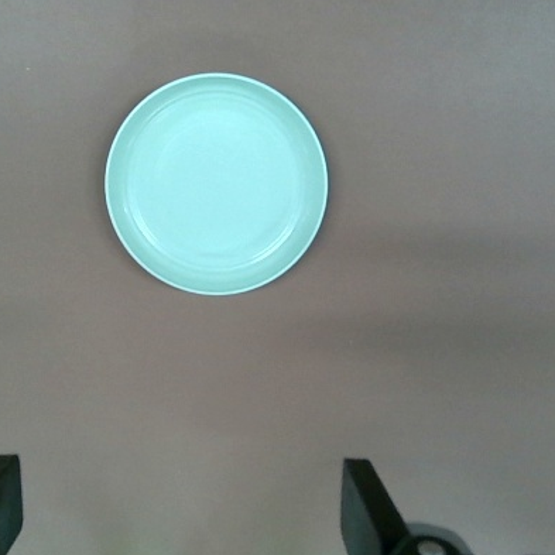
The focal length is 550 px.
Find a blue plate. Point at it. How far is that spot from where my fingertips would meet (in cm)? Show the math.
Where the fingertips would meet: at (186, 470), depth ≈ 16.4 cm
Blue plate: at (216, 181), depth ≈ 50.6 cm
Ahead = object depth - fingertip depth = 50.6 - 16.4 = 34.2 cm
Right of the fingertips ≈ 0.6 cm
Down from the fingertips ≈ -14.3 cm
Distance = √(ahead² + right² + down²) = √(34.2² + 0.6² + (-14.3)²) = 37.1 cm
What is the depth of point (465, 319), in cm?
54.7
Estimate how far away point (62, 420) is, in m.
0.585
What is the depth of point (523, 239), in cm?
52.3
